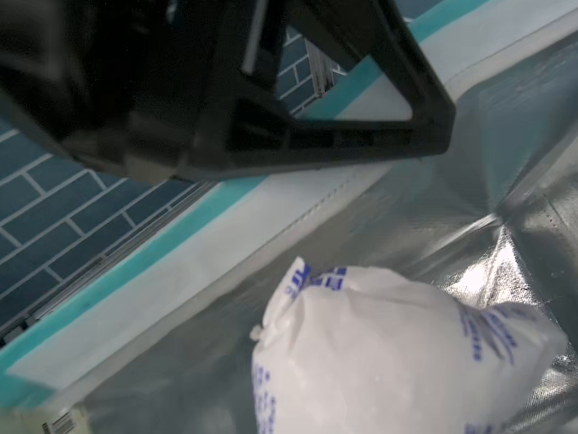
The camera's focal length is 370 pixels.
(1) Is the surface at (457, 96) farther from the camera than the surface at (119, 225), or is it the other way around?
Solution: The surface at (119, 225).
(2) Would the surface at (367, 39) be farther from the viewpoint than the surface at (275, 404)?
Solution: Yes.
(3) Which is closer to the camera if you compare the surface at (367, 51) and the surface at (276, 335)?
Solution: The surface at (276, 335).
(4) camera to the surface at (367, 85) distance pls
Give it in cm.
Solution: 9.5 cm.
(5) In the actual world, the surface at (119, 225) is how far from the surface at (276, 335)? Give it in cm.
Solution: 64.0 cm.
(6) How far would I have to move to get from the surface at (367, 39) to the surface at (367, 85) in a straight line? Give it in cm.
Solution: 1.0 cm.
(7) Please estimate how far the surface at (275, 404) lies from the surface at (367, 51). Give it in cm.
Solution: 8.0 cm.
